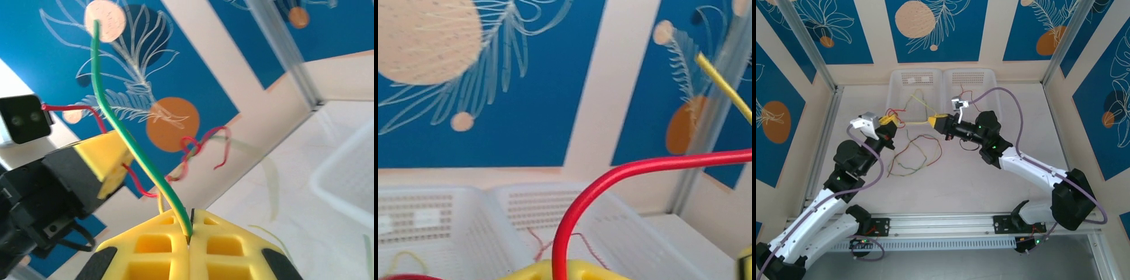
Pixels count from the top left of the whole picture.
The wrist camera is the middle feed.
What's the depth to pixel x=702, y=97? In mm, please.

Around 878 millimetres.

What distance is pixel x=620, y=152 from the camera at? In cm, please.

Around 81.5 centimetres.

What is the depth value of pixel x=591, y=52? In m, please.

Around 0.671 metres.

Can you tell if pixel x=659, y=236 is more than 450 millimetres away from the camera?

Yes.

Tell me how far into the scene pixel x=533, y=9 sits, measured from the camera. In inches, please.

Around 23.0 inches.

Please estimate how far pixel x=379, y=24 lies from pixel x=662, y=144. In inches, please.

Around 25.8 inches.

